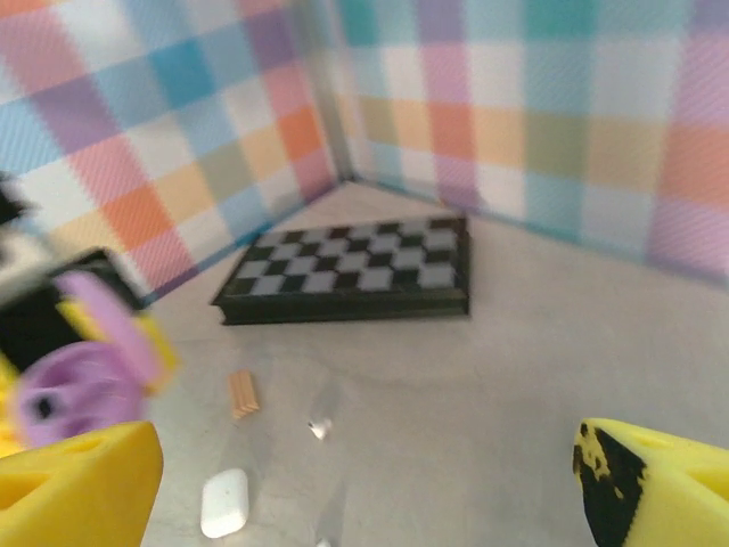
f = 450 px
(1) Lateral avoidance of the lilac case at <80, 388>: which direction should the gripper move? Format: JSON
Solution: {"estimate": "right"}
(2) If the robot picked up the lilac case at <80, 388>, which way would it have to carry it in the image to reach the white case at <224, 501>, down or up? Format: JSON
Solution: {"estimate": "down"}
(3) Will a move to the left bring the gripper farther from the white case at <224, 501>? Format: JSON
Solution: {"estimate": false}
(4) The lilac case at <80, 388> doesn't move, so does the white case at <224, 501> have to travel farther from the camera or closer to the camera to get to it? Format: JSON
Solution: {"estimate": "closer"}
